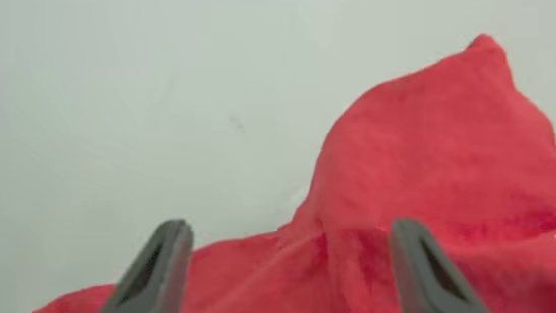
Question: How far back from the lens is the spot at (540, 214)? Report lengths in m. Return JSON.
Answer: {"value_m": 0.142}

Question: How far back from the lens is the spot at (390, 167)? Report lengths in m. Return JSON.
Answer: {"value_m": 0.144}

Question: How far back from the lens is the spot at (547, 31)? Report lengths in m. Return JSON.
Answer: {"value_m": 1.026}

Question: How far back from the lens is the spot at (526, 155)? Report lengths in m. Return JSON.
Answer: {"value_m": 0.148}

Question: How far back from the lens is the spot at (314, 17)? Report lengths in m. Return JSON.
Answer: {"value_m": 0.639}

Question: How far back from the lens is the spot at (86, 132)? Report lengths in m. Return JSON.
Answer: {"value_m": 0.515}

